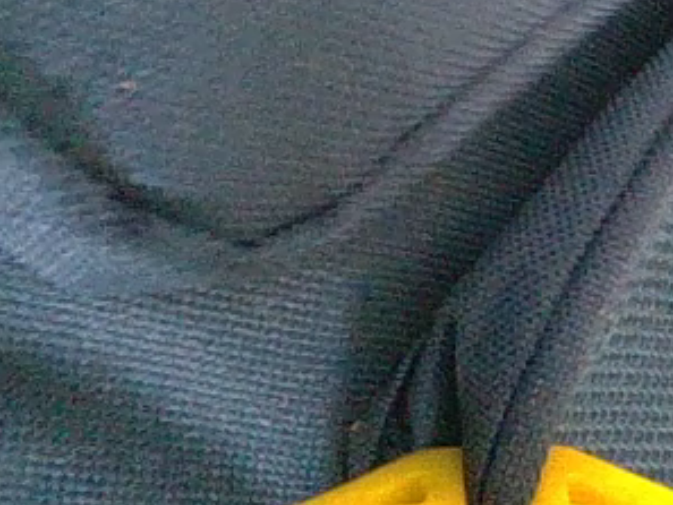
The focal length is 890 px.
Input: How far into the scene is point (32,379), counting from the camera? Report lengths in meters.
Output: Around 0.090m
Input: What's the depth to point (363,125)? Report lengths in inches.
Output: Around 3.7in
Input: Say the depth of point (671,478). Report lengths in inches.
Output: Around 3.9in
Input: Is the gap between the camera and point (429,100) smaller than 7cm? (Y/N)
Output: N
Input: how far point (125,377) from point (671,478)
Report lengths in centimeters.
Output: Around 6.1cm
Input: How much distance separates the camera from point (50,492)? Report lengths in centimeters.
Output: Around 9.3cm
